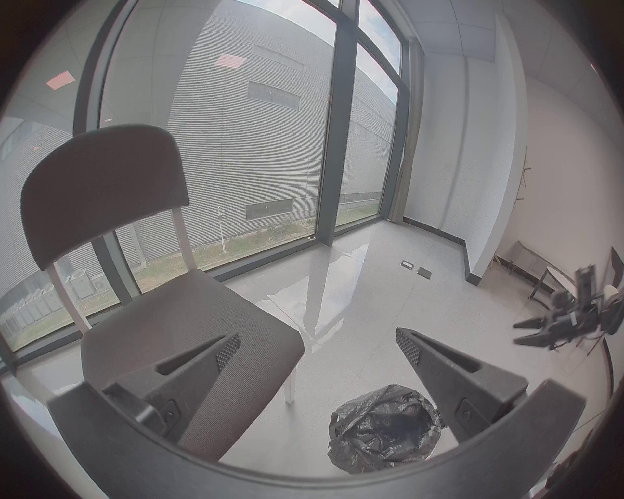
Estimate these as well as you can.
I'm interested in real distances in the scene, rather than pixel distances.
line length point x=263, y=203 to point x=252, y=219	12.9 centimetres
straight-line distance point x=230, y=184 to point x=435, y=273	172.6 centimetres
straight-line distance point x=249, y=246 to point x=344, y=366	91.0 centimetres
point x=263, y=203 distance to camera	106.6 centimetres
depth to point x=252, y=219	105.3 centimetres
